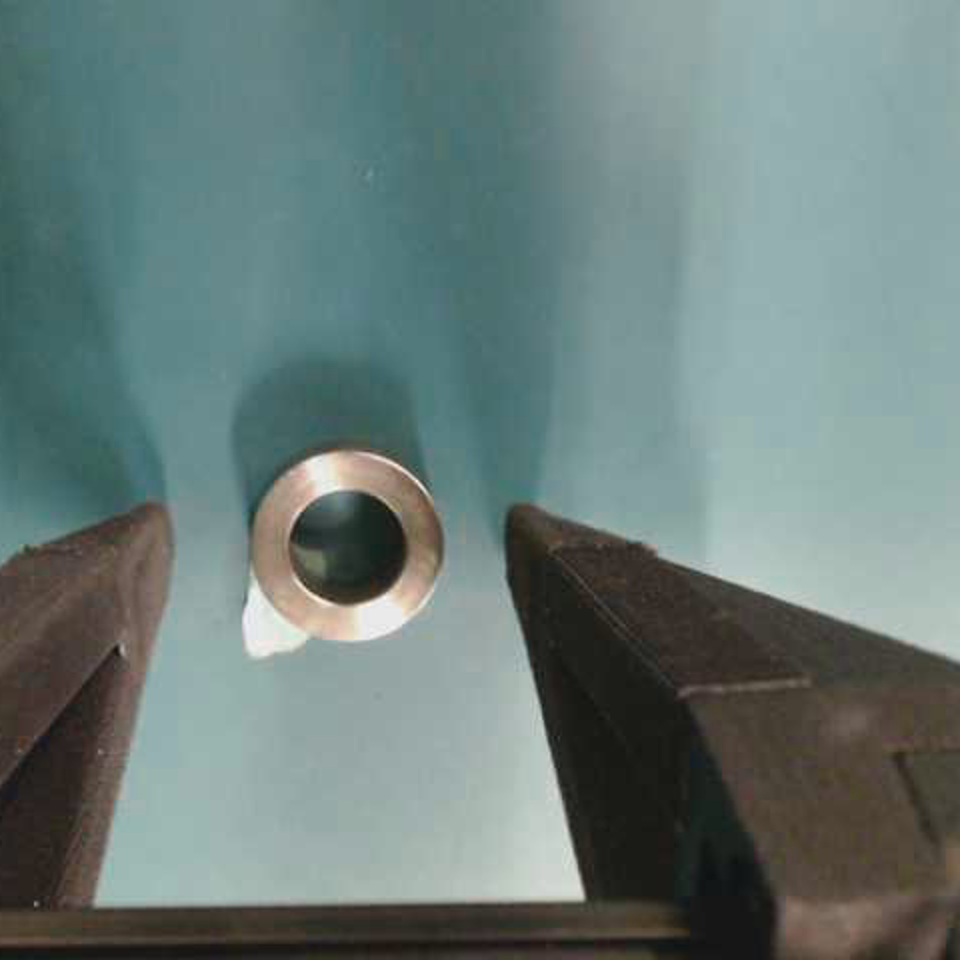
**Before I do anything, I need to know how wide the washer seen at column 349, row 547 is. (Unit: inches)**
0.9 inches.

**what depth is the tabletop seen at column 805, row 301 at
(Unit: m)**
0.159 meters.

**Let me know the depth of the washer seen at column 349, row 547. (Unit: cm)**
16.3 centimeters.

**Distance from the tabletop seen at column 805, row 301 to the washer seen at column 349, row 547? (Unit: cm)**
6.5 centimeters.

